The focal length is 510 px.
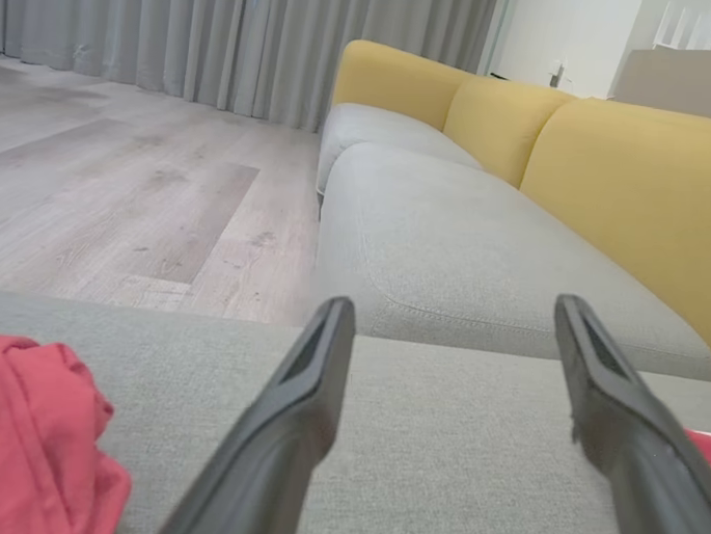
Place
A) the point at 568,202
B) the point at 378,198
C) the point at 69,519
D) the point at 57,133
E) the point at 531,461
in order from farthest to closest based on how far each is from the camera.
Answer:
the point at 57,133
the point at 568,202
the point at 378,198
the point at 531,461
the point at 69,519

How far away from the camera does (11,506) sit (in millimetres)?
175

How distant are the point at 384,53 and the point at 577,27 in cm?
100.5

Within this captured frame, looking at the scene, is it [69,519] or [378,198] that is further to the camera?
[378,198]

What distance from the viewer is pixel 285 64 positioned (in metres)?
3.439

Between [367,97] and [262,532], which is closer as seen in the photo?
[262,532]

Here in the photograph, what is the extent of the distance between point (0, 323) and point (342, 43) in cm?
339.4

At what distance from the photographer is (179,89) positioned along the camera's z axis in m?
3.477

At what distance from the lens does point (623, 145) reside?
3.646 ft

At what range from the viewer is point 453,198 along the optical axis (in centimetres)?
100.7

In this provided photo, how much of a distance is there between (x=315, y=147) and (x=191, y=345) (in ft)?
9.098

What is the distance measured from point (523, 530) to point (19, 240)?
1.313 metres

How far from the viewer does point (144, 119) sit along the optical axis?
2678mm

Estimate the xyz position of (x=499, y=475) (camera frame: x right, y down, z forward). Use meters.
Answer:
(0.082, 0.120, 0.279)

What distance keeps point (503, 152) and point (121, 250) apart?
1.218 metres

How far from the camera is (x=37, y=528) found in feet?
0.570

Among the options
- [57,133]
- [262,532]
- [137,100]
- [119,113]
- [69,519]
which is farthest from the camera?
[137,100]

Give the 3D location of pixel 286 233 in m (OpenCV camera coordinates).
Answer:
(-0.205, -0.104, 1.656)

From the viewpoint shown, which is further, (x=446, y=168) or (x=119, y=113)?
(x=119, y=113)

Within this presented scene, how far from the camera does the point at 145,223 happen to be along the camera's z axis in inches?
59.09

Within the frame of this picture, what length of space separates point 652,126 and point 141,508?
3.914ft

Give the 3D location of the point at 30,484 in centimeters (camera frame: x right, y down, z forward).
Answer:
(-10.4, 7.1, 18.1)

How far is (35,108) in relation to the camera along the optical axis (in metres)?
2.350
